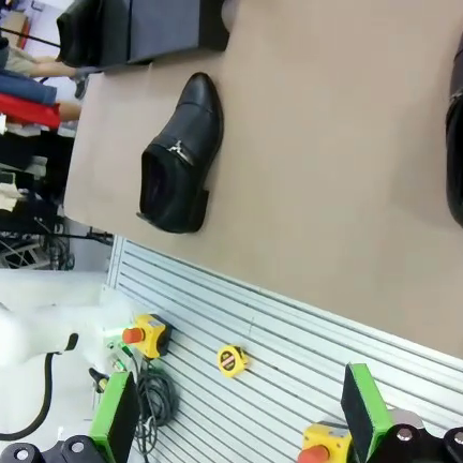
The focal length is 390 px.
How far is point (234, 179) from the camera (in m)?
0.586
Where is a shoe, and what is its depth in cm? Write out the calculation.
Pixel: (177, 160)
Endpoints: (150, 144), (214, 158)
Size in pixels = sqrt((214 - 150)^2 + (158 - 144)^2) = 66 px
Physical size ≈ 10.4 cm
Distance = focal length * physical size / size in pixels = 390 * 10.4 / 66 = 61.5 cm
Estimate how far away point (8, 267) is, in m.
3.241
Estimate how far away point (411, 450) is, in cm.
9.1
